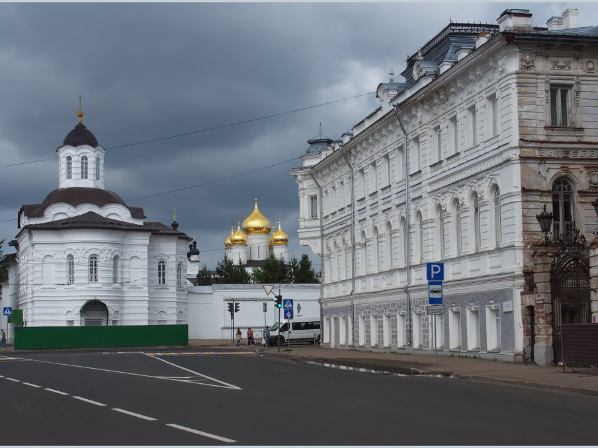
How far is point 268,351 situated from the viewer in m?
45.8

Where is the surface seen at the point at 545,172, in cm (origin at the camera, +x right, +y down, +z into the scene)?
(767, -160, 2780)

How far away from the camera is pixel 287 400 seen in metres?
16.4

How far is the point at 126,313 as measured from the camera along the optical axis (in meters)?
68.8

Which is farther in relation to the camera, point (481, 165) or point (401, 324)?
point (401, 324)

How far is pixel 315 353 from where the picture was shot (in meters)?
40.8

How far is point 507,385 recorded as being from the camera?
20.3 m

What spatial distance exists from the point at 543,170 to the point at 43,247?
157 feet

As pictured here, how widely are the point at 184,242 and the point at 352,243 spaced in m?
33.9

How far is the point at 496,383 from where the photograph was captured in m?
21.1

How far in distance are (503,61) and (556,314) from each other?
318 inches

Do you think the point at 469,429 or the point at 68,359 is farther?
the point at 68,359

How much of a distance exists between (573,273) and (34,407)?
1624cm

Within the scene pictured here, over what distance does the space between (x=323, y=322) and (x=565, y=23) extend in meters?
24.2

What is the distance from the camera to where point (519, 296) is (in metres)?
27.3

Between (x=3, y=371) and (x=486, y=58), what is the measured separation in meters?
18.7

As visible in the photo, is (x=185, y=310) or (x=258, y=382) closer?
(x=258, y=382)

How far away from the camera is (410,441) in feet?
34.7

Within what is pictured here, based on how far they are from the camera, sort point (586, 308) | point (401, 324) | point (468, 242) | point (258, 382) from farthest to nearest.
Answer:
point (401, 324), point (468, 242), point (586, 308), point (258, 382)

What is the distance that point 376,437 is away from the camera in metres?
11.0

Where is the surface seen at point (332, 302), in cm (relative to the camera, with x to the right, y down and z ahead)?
(183, 430, 4853)

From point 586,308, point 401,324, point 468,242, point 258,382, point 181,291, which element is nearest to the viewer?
point 258,382

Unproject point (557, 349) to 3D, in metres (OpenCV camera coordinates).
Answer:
(7.34, 3.58, 25.35)
